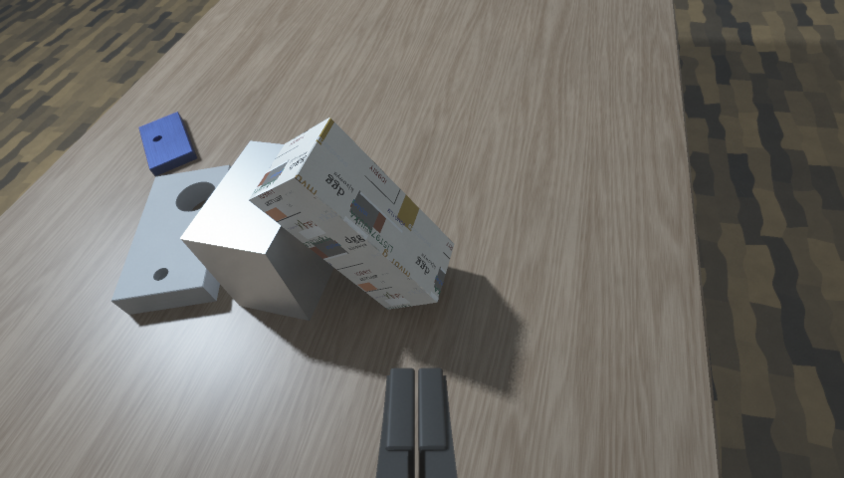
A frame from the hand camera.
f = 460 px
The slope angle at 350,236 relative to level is 90 deg.
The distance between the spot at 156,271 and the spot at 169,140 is 14.9 centimeters.
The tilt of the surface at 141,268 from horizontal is 0 deg.
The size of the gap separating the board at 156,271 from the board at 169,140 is 2.6 centimeters.
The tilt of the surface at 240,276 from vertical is 0 deg.
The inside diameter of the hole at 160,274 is 1.0 centimeters.
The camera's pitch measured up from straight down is 38 deg.
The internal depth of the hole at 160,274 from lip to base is 0.5 centimeters.
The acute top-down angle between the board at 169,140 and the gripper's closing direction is 61 deg.
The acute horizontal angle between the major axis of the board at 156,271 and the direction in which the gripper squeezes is 85 deg.
